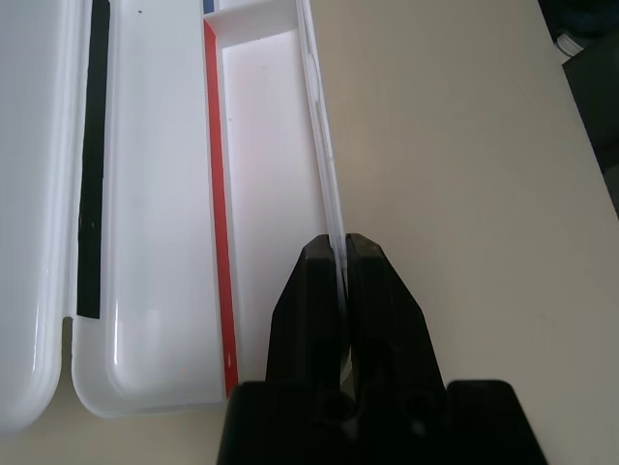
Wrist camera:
Query: How far does the spot at pixel (479, 119) lie from the point of view of this shot in m?
Result: 0.145 metres
Query: Please report the distance between the lens and the spot at pixel (485, 105). Report lengths in m.
Result: 0.147 metres
Query: How far from the camera would you say the spot at pixel (418, 118) is in m?
Result: 0.151 metres
Query: Is the spot at pixel (455, 358) farther from the camera than the spot at pixel (297, 27), or is it the other way around?
Result: the spot at pixel (297, 27)
Query: The spot at pixel (132, 408) or the spot at pixel (92, 132): which one is nearer the camera?
Result: the spot at pixel (132, 408)
Query: Q: distance between the spot at pixel (455, 358) and the spot at pixel (92, 132) in m?
Result: 0.158 metres
